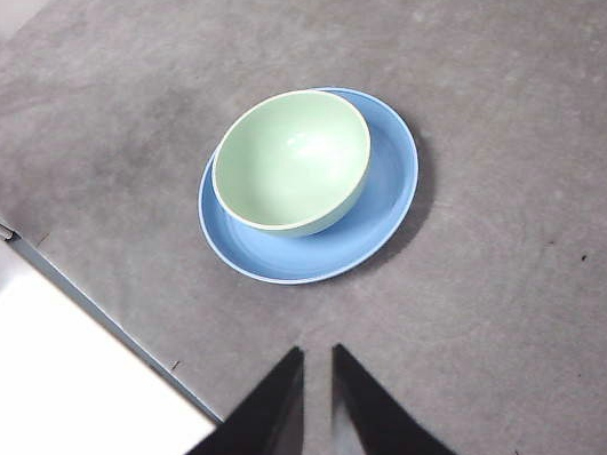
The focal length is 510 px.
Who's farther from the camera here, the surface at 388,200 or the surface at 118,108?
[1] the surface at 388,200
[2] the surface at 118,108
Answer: 2
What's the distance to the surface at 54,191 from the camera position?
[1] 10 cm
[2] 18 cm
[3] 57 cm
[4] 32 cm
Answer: 3
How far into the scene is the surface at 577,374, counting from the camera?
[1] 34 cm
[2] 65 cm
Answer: 1
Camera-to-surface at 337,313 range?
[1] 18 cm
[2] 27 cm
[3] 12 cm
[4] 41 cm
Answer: 4
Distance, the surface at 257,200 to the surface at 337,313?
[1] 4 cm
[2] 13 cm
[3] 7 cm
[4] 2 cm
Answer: 2
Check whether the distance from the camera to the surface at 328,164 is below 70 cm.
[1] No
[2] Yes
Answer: 2
